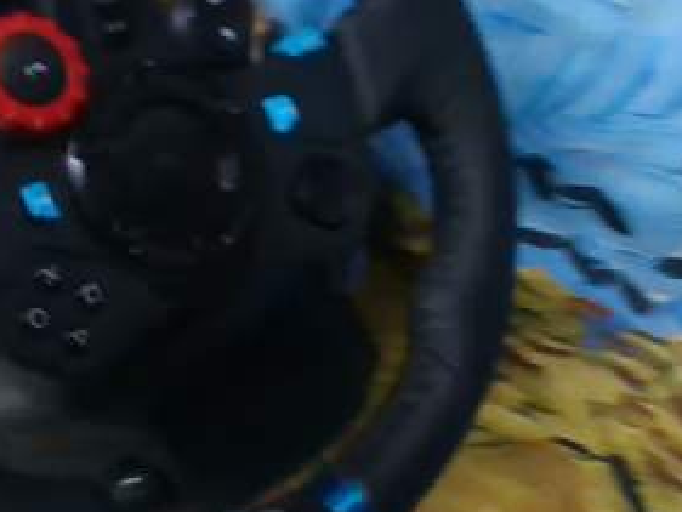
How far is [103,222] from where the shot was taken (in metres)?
0.334

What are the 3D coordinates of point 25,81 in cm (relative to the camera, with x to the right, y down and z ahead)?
(-9.3, -5.2, 31.9)

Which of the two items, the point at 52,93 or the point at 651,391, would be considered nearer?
the point at 52,93

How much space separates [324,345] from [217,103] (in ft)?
0.466

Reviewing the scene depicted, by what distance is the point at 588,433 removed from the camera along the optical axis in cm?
55.5

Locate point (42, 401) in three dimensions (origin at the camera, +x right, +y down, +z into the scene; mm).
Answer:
(-101, 49, 365)

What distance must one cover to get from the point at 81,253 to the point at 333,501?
11.3 centimetres

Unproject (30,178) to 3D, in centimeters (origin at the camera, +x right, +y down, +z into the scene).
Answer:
(-9.4, -2.3, 32.5)

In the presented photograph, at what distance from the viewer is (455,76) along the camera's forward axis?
0.413 metres

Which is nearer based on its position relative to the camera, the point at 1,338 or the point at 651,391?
the point at 1,338

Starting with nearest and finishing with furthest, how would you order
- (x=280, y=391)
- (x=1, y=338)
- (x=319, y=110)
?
(x=1, y=338) → (x=319, y=110) → (x=280, y=391)

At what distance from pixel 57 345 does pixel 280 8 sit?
0.756 feet

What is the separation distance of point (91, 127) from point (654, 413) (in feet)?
1.104

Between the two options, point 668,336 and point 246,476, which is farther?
point 668,336

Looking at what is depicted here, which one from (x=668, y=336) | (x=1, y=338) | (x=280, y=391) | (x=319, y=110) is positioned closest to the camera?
(x=1, y=338)

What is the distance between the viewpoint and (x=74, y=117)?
331 mm

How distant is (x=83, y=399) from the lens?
382 mm

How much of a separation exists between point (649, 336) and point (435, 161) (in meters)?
0.179

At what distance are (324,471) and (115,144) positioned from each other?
130 mm

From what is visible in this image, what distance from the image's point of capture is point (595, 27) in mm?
501

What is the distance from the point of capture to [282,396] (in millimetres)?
455

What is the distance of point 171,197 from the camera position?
35.0 centimetres

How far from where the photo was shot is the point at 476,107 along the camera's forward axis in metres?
0.417
